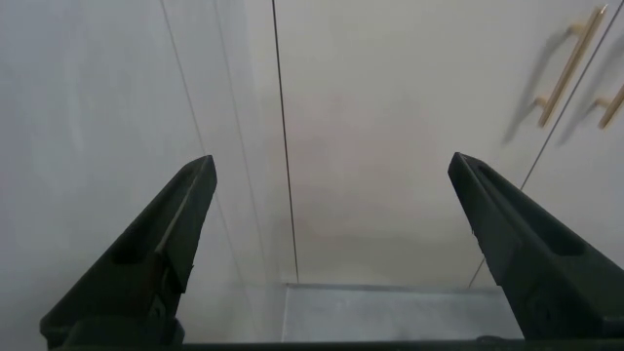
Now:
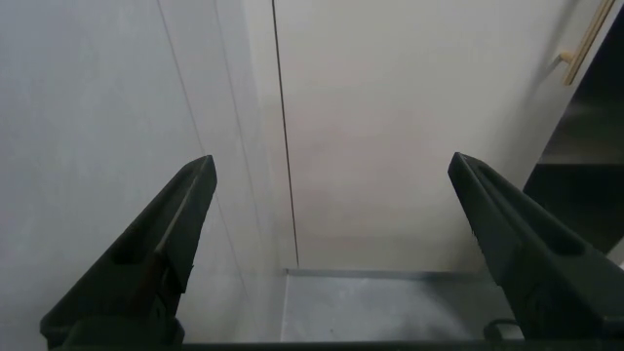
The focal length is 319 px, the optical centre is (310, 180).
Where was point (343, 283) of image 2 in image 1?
[341, 295]
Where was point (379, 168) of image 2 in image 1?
[374, 194]
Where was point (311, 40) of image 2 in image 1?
[311, 85]
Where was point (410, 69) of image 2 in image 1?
[401, 110]
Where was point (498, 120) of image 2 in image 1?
[483, 153]
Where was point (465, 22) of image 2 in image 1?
[450, 71]
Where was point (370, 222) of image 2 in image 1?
[365, 242]
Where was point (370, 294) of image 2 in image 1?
[366, 306]
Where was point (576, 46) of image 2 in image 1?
[551, 91]
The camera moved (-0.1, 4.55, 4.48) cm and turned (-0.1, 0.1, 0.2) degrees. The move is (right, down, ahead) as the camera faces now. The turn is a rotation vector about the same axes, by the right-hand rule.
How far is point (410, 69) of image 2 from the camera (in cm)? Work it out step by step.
Match in image 1: (401, 110)
Lens distortion: small
With the camera's turn undone = (401, 110) rotated by (0.1, -0.1, -0.2) degrees = (400, 109)
Shift in y = 109 − 69 = 40 px
Pixels from centre = 109 − 180 = -71 px
Depth = (focal length × move down − pixels from centre × move ahead) / shift = (319 × 4.55 − (-71) × 4.48) / 40 = (1451.45 − (-318.08)) / 40 = 1769.53 / 40 = 44.2 cm
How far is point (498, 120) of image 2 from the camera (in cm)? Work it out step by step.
Match in image 1: (483, 153)
Lens distortion: small
With the camera's turn undone = (483, 153) rotated by (0.1, -0.1, -0.2) degrees = (482, 152)
Shift in y = 152 − 120 = 32 px
Pixels from centre = 152 − 180 = -28 px
Depth = (focal length × move down − pixels from centre × move ahead) / shift = (319 × 4.55 − (-28) × 4.48) / 32 = (1451.45 − (-125.44)) / 32 = 1576.89 / 32 = 49.3 cm
